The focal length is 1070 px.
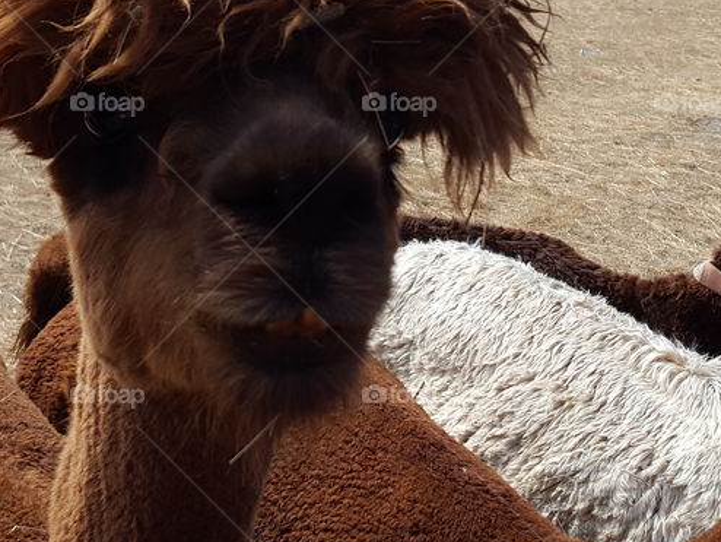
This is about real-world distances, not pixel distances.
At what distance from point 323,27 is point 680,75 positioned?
1274 centimetres

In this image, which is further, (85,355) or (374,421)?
(374,421)

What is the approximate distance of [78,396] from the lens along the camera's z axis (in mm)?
1954

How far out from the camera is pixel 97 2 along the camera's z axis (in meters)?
1.50

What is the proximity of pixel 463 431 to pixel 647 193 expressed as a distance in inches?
216

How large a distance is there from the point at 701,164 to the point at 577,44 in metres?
6.07

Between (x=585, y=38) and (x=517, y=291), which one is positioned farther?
(x=585, y=38)

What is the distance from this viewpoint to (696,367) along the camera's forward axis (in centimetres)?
333

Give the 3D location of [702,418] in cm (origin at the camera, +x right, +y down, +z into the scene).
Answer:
(99, 42, 310)

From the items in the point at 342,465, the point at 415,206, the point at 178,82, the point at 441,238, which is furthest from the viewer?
the point at 415,206

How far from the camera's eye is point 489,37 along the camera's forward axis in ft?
5.60

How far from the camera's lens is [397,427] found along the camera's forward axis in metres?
2.59

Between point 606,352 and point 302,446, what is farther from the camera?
point 606,352

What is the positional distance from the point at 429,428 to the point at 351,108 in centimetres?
126

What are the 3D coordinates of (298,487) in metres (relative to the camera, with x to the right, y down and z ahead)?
(-0.15, 0.52, 2.61)

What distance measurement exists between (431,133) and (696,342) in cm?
250

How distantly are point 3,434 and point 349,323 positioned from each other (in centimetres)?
160

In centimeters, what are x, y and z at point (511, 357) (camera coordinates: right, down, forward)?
(48, 27, 344)

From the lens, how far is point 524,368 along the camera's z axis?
134 inches

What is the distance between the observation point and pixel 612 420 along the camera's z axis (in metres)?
3.17

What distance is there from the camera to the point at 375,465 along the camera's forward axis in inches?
99.2

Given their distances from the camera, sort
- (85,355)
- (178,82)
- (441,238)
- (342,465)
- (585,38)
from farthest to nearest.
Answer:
(585,38)
(441,238)
(342,465)
(85,355)
(178,82)

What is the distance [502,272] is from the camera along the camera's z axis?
377cm
